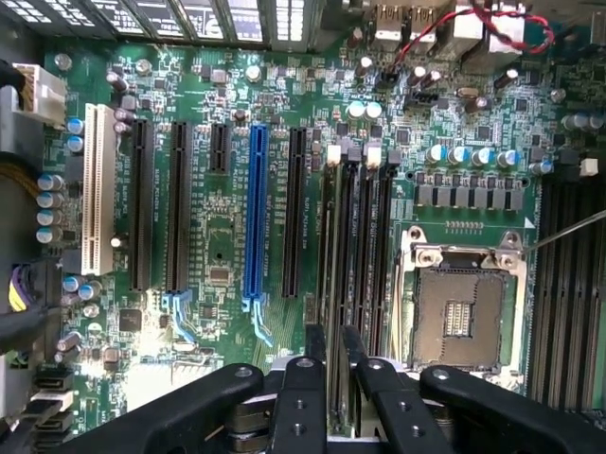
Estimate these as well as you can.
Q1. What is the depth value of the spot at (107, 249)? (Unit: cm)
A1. Close to 19.2 cm.

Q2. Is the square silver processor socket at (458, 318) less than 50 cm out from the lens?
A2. Yep

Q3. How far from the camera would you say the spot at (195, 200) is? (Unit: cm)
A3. I'd estimate 20.1 cm.

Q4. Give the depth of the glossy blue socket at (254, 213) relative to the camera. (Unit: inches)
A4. It's roughly 7.8 in from the lens.

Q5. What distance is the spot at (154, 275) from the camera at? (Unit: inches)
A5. I'd say 7.9 in.

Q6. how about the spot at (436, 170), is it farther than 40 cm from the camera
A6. Nope

